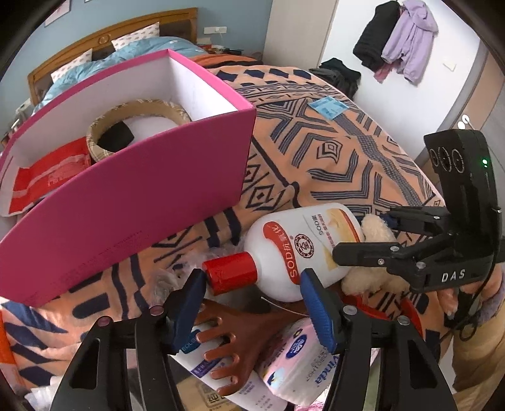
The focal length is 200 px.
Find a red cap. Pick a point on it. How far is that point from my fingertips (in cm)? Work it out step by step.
Where the fingertips would meet: pixel (252, 274), depth ≈ 13.1 cm
Red cap: pixel (228, 273), depth ≈ 11.5 cm
Forward = object depth − fingertip depth = 11.5 − 13.1 = -1.6 cm
Right of the fingertips ≈ -1.5 cm
Down from the fingertips ≈ -0.4 cm
Distance = √(forward² + right² + down²) = √((-1.6)² + (-1.5)² + (-0.4)²) = 2.2 cm
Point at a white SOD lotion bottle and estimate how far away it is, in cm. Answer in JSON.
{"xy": [302, 243], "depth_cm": 13.6}
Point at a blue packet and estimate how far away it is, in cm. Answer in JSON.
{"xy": [328, 105], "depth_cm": 34.3}
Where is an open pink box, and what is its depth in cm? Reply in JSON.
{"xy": [126, 196], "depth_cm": 9.8}
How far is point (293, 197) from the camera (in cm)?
19.7
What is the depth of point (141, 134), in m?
0.22
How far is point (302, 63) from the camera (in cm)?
138.4
